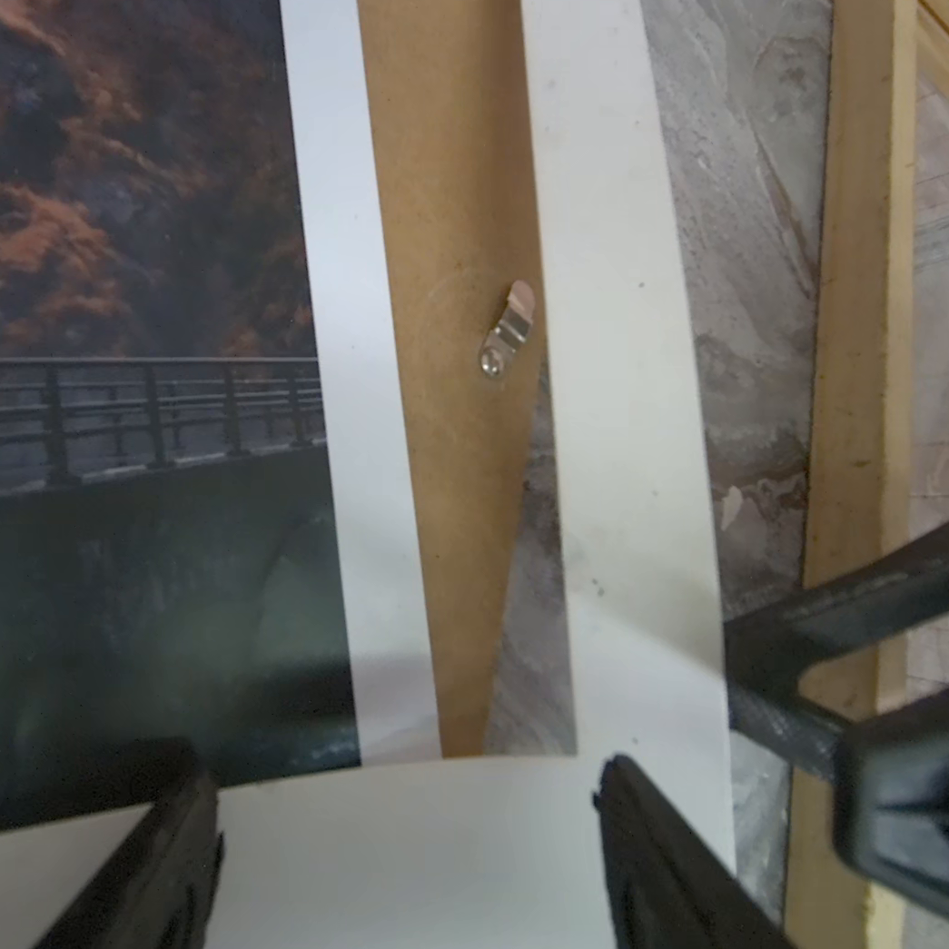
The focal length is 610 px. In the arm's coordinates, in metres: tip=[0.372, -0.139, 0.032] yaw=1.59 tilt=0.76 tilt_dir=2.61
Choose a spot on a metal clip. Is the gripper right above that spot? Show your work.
Metal clip: at (504, 336)
Where the gripper would land: (352, 763)
Gap right in the picture ~ 0.036 m
Gap up in the picture ~ 0.080 m
Picture right, in the arm's axes = (cos(yaw), sin(yaw)) = (cos(1.59), sin(1.59)) = (-0.019, 1.000)
Picture up, in the arm's axes = (-sin(yaw), cos(yaw)) = (-1.000, -0.019)
Move = gap right * picture right + gap up * picture up = 0.036 * (-0.019, 1.000) + 0.080 * (-1.000, -0.019) = (-0.081, 0.034) m
New position = tip + move = (0.372, -0.139) + (-0.081, 0.034) = (0.291, -0.105) m
Length of the move = sqrt((-0.081)**2 + 0.034**2) = 0.088 m
Lined up (within 0.02 m)? 0.088 >= 0.02, so no
